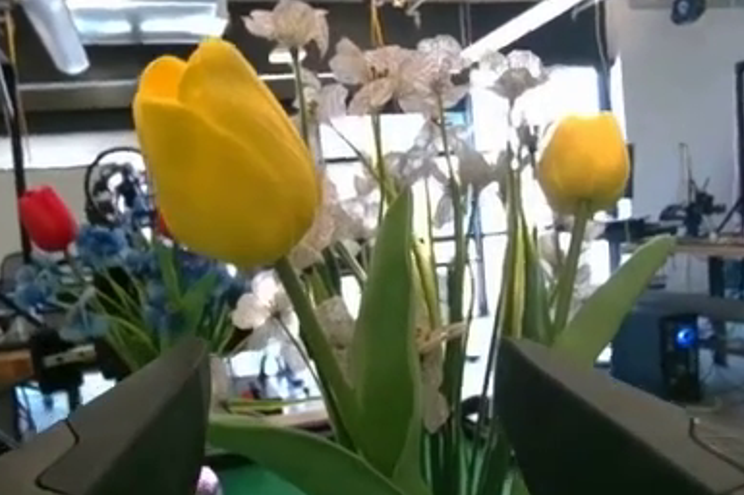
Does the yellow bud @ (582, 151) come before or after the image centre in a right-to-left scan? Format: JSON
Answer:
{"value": "before"}
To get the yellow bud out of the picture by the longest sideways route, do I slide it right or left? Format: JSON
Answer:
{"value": "left"}
